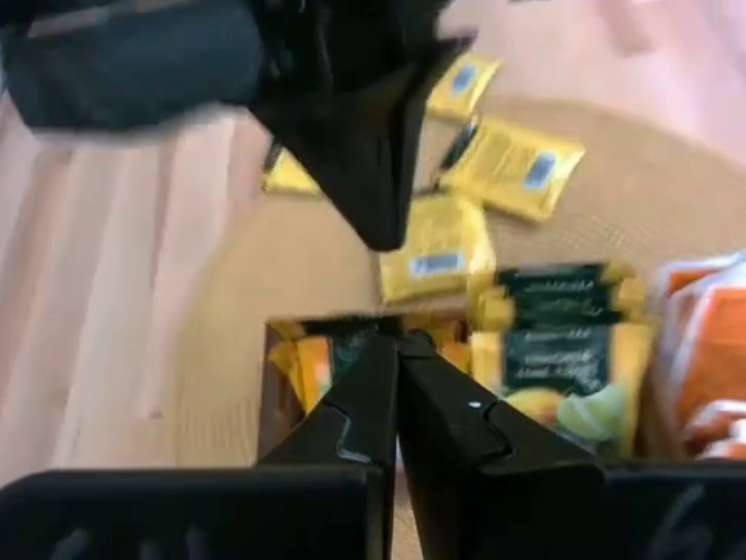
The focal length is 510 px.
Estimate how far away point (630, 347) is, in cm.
20.1
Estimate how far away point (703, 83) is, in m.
0.327
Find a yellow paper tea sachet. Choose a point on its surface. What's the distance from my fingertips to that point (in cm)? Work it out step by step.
Where the fingertips would meet: at (403, 362), depth ≈ 10.9 cm
Yellow paper tea sachet: at (507, 165), depth ≈ 31.7 cm
Forward = object depth - fingertip depth = 31.7 - 10.9 = 20.8 cm
Right of the fingertips ≈ 8.5 cm
Down from the fingertips ≈ -8.7 cm
Distance = sqrt(forward^2 + right^2 + down^2) = sqrt(20.8^2 + 8.5^2 + (-8.7)^2) = 24.1 cm
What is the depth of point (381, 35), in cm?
15.0
